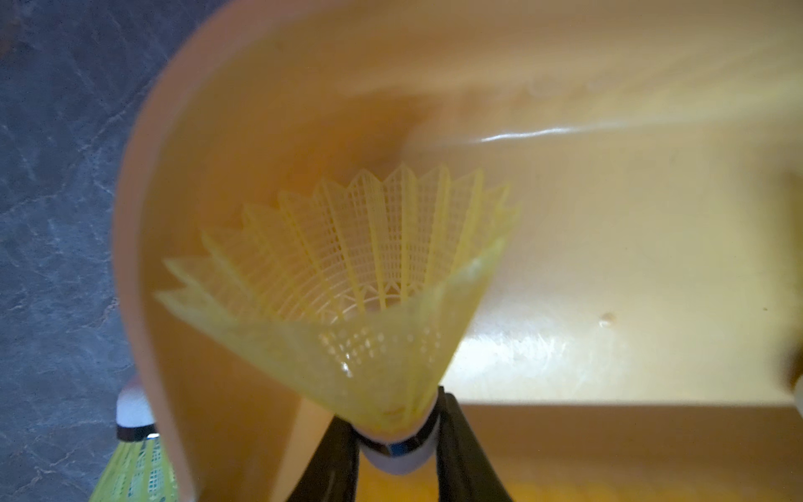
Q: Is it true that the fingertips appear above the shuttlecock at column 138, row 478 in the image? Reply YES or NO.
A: YES
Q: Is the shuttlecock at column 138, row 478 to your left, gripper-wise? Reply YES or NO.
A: YES
